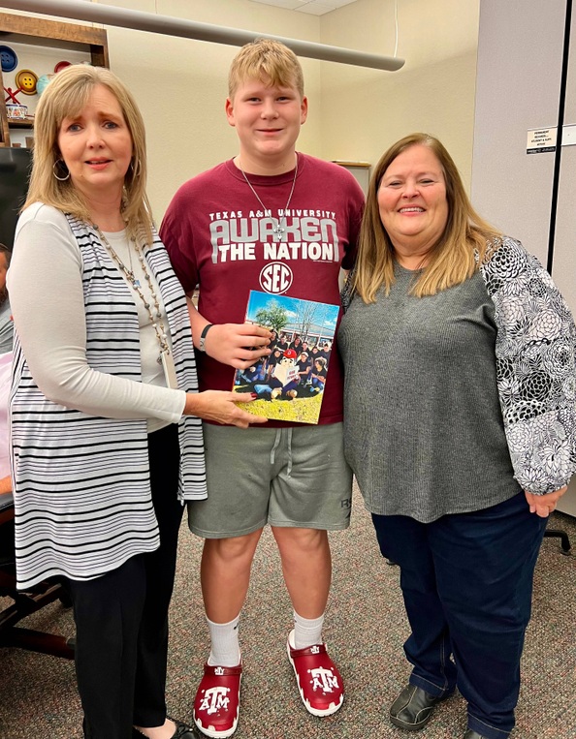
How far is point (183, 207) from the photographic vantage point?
1.45 metres

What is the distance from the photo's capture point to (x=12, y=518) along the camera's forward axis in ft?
4.71

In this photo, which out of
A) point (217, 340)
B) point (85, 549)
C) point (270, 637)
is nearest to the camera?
point (85, 549)

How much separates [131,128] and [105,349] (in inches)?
17.9

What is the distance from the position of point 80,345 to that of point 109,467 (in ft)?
0.81

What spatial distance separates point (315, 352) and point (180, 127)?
390cm

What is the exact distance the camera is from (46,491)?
44.6 inches

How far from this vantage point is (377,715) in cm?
165

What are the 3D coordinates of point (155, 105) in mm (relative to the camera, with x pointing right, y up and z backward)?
(-1011, 2022, -4527)

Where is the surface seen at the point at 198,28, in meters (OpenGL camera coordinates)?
(-0.53, 2.00, -3.48)

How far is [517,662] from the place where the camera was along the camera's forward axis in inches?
56.1

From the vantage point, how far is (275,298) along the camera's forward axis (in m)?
1.36

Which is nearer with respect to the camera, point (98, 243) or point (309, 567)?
point (98, 243)

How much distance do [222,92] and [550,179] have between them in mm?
3236

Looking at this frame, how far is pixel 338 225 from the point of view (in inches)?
58.8

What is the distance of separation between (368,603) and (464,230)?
1430 millimetres

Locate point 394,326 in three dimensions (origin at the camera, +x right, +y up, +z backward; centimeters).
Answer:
(24, 10, -133)

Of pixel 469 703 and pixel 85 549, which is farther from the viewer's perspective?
pixel 469 703

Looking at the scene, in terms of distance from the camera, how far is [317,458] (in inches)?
60.1

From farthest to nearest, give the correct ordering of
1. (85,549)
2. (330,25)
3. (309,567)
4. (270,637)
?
1. (330,25)
2. (270,637)
3. (309,567)
4. (85,549)

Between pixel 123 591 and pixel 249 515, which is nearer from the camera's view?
pixel 123 591

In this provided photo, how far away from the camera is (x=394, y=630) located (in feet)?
6.62

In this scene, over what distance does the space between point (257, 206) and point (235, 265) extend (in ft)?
0.51
